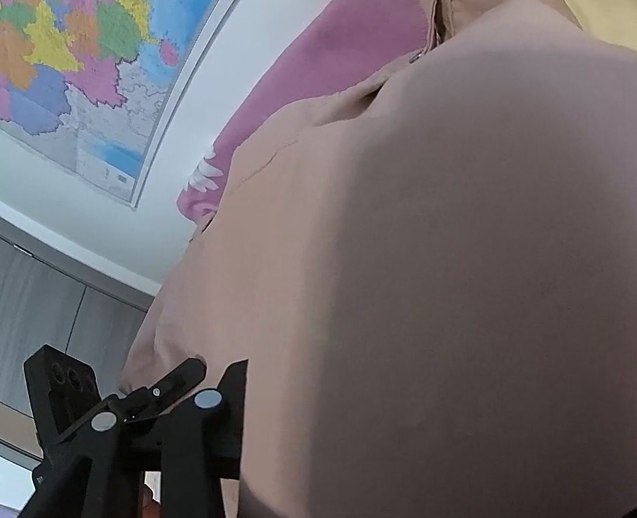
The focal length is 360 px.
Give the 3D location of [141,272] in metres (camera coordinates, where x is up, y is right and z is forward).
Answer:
(-0.061, -0.709, 1.324)

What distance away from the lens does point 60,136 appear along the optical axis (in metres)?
0.535

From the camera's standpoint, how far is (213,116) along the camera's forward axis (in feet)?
1.376

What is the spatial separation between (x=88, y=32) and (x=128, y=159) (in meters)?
0.283

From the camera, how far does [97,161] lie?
0.590 m

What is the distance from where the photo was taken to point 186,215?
25.27 inches

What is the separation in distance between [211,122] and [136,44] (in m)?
0.146

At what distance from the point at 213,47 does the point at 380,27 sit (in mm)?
181

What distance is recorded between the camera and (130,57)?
0.342 m

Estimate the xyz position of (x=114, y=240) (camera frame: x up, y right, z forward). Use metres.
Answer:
(0.049, -0.662, 1.037)

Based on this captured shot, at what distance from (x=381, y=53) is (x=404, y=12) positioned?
1.69 inches

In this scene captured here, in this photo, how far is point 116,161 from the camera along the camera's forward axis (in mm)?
580

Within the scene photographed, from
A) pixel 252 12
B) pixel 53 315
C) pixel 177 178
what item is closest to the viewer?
pixel 252 12

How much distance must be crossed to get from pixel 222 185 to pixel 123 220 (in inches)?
19.46

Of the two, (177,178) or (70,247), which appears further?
(70,247)

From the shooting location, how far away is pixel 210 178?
0.523 metres

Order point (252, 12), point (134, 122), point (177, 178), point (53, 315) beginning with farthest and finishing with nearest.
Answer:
point (53, 315) → point (177, 178) → point (134, 122) → point (252, 12)

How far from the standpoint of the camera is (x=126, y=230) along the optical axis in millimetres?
912

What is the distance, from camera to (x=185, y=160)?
0.530 m

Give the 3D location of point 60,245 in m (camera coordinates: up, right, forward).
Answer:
(0.036, -1.041, 1.181)

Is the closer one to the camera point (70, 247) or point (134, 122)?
point (134, 122)

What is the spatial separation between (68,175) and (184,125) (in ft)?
1.515
